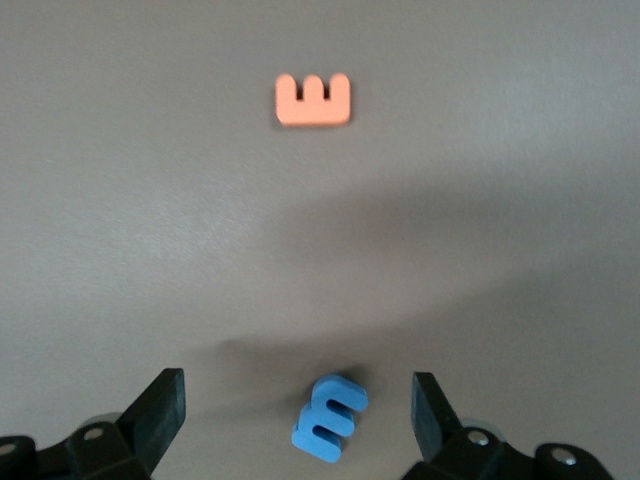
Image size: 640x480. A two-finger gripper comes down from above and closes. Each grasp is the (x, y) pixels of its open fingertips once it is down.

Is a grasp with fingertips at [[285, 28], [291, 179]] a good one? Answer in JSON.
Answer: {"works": true}

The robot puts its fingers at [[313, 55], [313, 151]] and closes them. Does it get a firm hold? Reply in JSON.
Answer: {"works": true}

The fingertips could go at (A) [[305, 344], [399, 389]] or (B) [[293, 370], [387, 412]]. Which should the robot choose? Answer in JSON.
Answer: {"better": "B", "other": "slips"}

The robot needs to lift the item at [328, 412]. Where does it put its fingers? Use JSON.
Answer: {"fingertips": [[284, 392], [374, 435]]}

